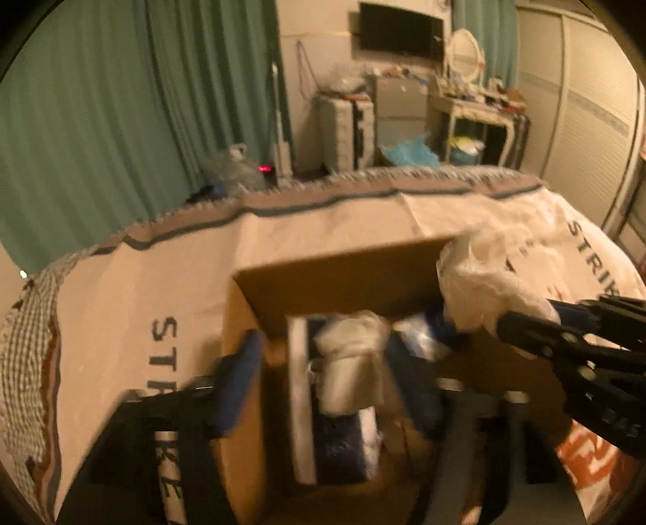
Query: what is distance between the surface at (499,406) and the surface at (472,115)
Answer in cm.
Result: Roughly 205.4 centimeters
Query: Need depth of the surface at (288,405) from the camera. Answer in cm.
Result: Roughly 14.2 centimeters
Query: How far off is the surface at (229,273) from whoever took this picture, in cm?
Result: Roughly 29.6 centimeters
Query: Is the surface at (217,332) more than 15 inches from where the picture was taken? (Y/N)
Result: N
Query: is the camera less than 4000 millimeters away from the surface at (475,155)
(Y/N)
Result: Y
